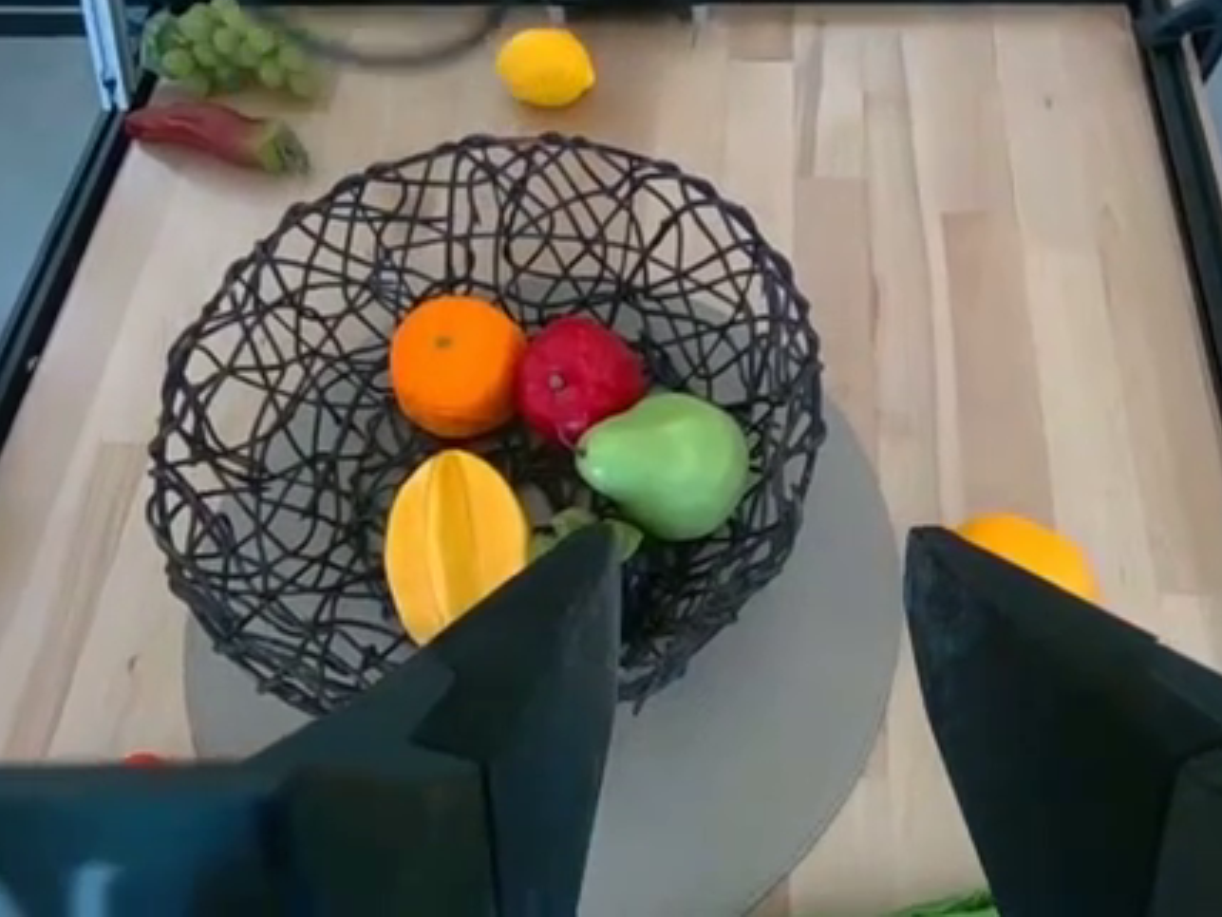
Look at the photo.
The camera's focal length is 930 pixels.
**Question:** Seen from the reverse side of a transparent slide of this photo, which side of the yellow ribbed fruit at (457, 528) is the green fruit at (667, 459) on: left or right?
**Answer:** left

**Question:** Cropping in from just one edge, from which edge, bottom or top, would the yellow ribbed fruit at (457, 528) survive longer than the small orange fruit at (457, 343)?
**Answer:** top

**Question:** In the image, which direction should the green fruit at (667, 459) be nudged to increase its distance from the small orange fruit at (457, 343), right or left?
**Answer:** right

